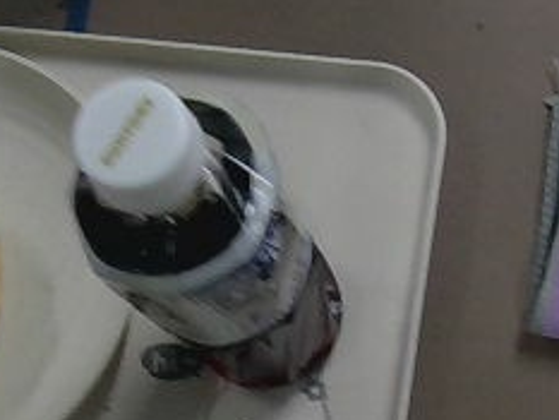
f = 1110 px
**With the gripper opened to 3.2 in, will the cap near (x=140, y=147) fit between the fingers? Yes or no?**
yes

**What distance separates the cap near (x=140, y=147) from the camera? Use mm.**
about 309 mm

